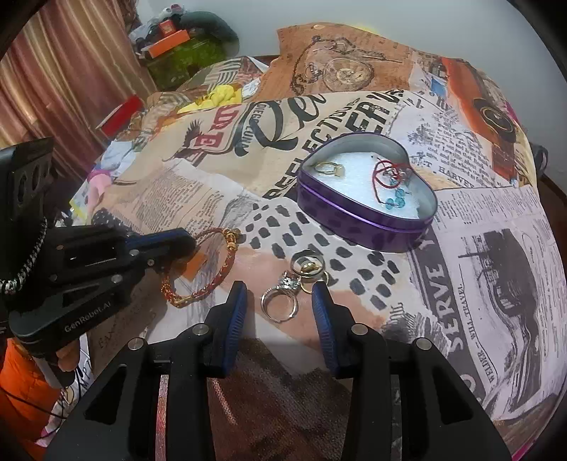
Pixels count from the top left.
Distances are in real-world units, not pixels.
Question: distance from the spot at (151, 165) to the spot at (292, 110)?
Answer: About 22.9 cm, straight-line.

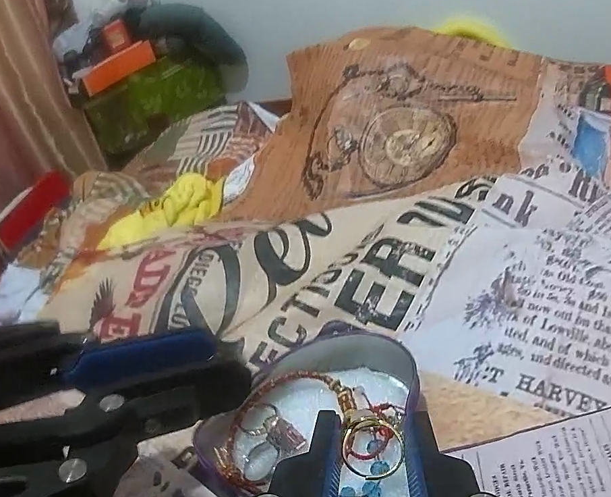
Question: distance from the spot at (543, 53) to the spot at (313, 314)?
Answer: About 129.6 cm, straight-line.

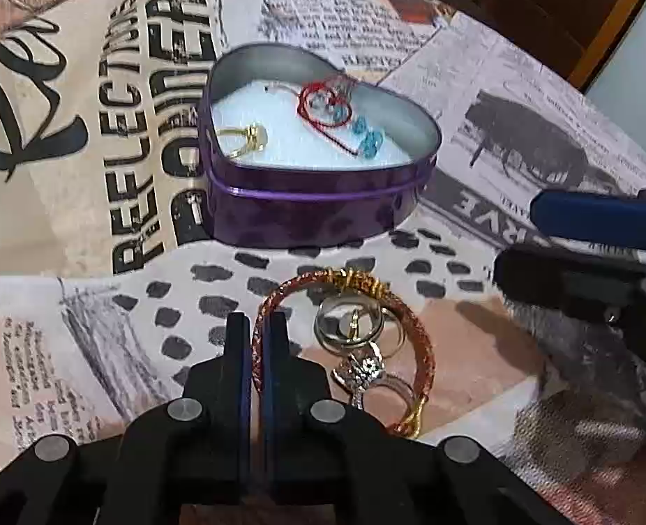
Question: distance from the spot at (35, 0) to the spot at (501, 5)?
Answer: About 216.5 cm, straight-line.

